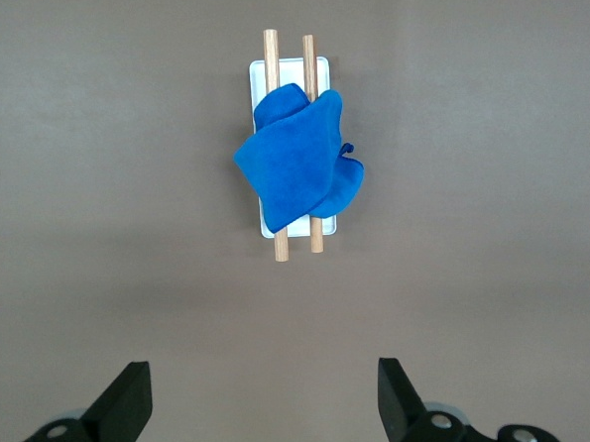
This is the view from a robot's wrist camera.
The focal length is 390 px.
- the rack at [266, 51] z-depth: 15.1 in
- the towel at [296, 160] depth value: 15.7 in
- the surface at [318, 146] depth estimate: 16.2 in
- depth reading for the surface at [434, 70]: 20.3 in
